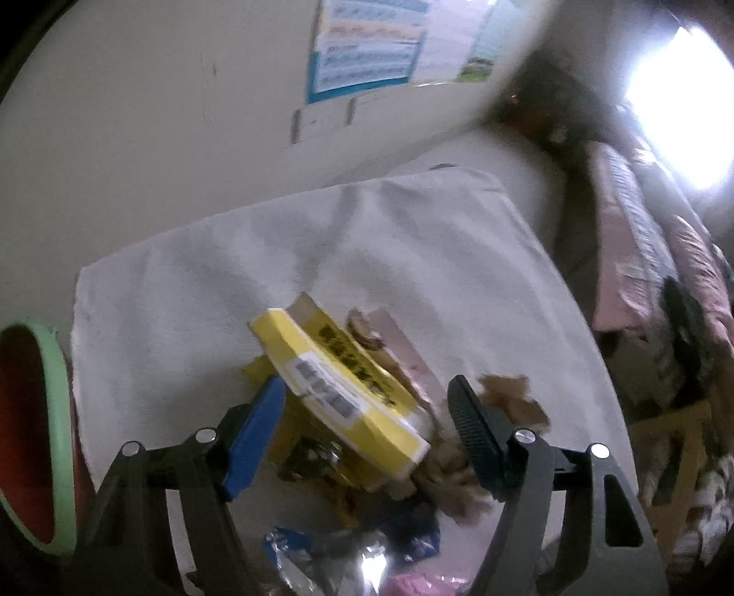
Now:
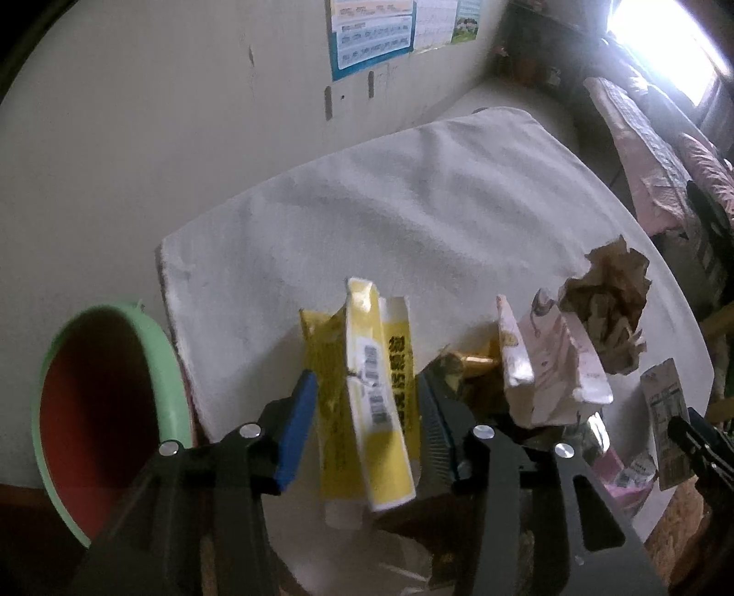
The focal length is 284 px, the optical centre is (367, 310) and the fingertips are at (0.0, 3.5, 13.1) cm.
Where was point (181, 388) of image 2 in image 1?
[68, 421]
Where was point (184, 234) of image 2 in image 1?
[94, 272]
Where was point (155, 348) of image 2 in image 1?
[54, 379]
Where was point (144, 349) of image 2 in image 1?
[45, 377]
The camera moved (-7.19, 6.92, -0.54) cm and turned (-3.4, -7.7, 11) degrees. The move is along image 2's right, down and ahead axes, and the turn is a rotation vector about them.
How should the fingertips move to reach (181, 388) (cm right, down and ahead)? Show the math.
Same point in image 1: (68, 421)
Lens distortion: too large to triangulate
Depth by eye ~ 14.3 cm
Right of the camera ~ -11.6 cm
Down from the camera ~ 4.8 cm
Offset = (right, down, depth) - fingertips = (-11.6, 4.8, 14.3) - (0.0, 3.5, 13.1) = (-11.6, 1.3, 1.2) cm
Between the fingers? no
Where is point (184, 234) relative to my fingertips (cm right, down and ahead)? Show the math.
Same point in image 1: (94, 272)
Lens distortion: too large to triangulate
Depth by eye ~ 21.2 cm
Right of the camera ~ -16.7 cm
Down from the camera ~ -7.0 cm
Offset = (right, down, depth) - fingertips = (-16.7, -7.0, 21.2) - (0.0, 3.5, 13.1) = (-16.7, -10.5, 8.1) cm
Between the fingers? no
